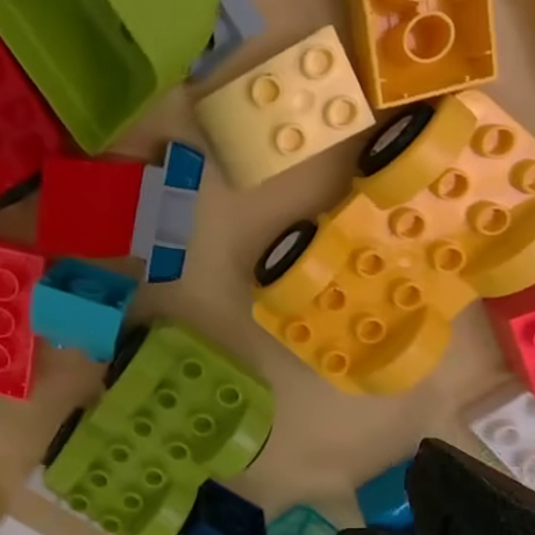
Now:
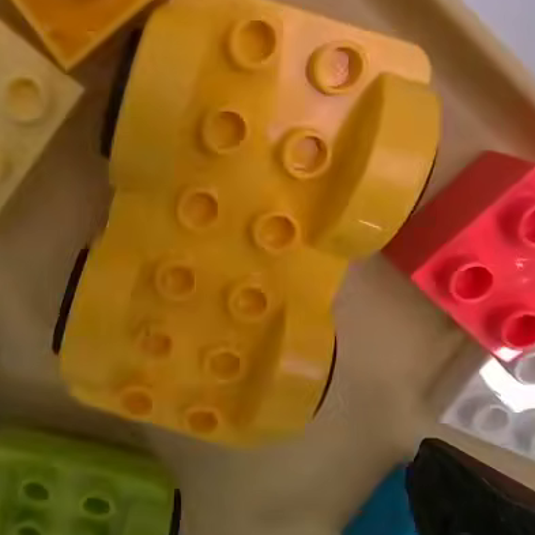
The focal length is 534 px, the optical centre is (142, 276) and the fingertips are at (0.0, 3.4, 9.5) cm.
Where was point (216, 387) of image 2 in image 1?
[355, 343]
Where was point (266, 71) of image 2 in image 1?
[494, 161]
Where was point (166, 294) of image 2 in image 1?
[359, 270]
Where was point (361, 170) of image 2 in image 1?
[528, 241]
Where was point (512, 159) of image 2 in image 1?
out of view
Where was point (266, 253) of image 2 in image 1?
[434, 269]
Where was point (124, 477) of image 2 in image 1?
[254, 383]
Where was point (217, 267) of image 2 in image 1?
[400, 265]
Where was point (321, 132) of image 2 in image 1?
[506, 210]
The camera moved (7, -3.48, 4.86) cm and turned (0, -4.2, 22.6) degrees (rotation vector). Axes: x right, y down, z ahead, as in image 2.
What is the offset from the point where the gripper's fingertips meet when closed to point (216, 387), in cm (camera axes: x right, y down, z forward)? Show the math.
In image 1: (355, 343)
Lens distortion: small
With the camera's turn undone = (355, 343) rotated by (0, 4.2, -22.6) degrees = (411, 248)
Parallax in x = 411 - 216 = 195 px
Pixels from centre = 411 - 142 = 269 px
Depth = (focal length * move right - pixels from centre * move ahead) / parallax = (534 * 7 - 269 * 4.86) / 195 = (3738 - 1307.34) / 195 = 2430.66 / 195 = 12.5 cm
Right of the camera = (x - centre x) * depth / focal length = (216 - 142) * 12.5 / 534 = 1.7 cm
Down from the camera = (y - centre y) * depth / focal length = (387 - 276) * 12.5 / 534 = 2.6 cm
From the fingertips = (right, down, depth) - fingertips = (1.7, 2.6, 12.5) - (0.0, 3.4, 9.5) = (1.7, -0.8, 3.0) cm
Would the fingertips close on that exact spot? no
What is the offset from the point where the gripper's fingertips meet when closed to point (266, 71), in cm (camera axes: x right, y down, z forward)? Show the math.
In image 1: (494, 161)
Lens distortion: small
With the camera's turn undone = (494, 161) rotated by (0, 4.2, -22.6) degrees = (476, 15)
Parallax in x = 476 - 266 = 210 px
Pixels from centre = 476 - 142 = 334 px
Depth = (focal length * move right - pixels from centre * move ahead) / parallax = (534 * 7 - 334 * 4.86) / 210 = (3738 - 1623.24) / 210 = 2114.76 / 210 = 10.1 cm
Right of the camera = (x - centre x) * depth / focal length = (266 - 142) * 10.1 / 534 = 2.3 cm
Down from the camera = (y - centre y) * depth / focal length = (71 - 276) * 10.1 / 534 = -3.9 cm
From the fingertips = (right, down, depth) - fingertips = (2.3, -3.9, 10.1) - (0.0, 3.4, 9.5) = (2.3, -7.3, 0.6) cm
Would the fingertips close on that exact spot? no
